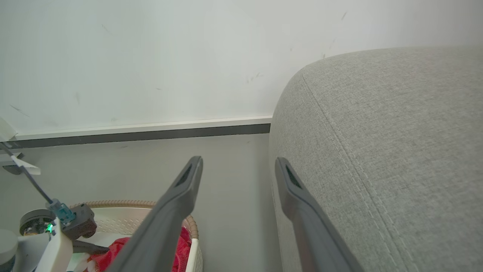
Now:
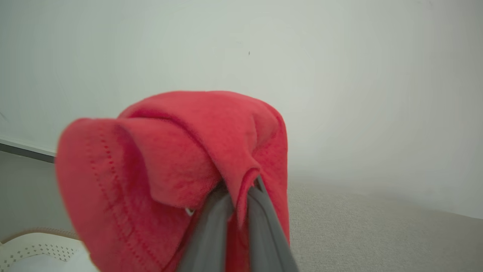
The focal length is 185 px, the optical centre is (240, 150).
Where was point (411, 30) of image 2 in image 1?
out of view
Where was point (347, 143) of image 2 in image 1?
out of view
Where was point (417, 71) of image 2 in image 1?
out of view
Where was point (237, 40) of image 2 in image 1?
out of view
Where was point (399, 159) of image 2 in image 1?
out of view
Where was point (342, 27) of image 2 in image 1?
out of view
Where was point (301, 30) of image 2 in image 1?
out of view
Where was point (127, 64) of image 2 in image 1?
out of view
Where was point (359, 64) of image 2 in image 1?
out of view
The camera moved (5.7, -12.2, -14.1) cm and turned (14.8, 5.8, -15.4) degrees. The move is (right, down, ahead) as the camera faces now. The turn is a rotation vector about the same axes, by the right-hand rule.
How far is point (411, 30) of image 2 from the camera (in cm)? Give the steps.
Match in image 1: out of view, so can't triangulate
Estimated depth ≈ 45.8 cm
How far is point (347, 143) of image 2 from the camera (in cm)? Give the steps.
Match in image 1: out of view, so can't triangulate
Estimated depth ≈ 61.8 cm
